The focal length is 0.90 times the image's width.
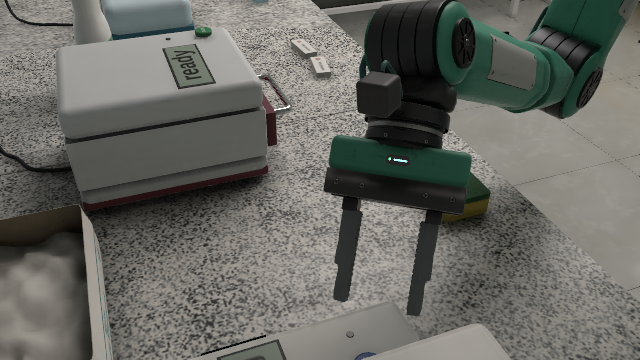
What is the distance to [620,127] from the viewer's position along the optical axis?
268.1cm

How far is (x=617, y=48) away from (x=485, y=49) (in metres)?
3.396

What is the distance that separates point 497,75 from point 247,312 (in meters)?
0.344

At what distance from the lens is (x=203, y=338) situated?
1.897ft

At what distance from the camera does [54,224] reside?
25.13 inches

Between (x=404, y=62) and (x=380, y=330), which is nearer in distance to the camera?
(x=404, y=62)

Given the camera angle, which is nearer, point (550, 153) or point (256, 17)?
point (256, 17)

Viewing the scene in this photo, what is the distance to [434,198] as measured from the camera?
1.468ft

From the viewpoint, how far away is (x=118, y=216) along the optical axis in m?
0.730

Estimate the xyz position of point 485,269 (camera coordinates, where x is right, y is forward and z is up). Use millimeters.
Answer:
(189, 660, -102)

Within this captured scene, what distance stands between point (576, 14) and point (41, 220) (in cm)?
68.7

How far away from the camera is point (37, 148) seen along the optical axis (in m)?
0.855

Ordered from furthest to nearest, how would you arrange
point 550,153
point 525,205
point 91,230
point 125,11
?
point 550,153, point 125,11, point 525,205, point 91,230

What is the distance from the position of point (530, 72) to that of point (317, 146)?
0.349m

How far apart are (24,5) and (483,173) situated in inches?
44.46

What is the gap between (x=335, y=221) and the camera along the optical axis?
726mm

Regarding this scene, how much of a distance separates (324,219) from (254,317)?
17.5 centimetres

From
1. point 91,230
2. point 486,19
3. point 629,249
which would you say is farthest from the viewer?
point 486,19

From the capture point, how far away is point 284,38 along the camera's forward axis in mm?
1199

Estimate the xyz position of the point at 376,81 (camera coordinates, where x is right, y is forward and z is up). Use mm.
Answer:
(38, 387, 66)

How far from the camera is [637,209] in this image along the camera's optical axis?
2.191 metres

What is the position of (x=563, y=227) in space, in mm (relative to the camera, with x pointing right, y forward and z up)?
(885, 2103, -173)

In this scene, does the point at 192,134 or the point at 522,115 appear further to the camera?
the point at 522,115
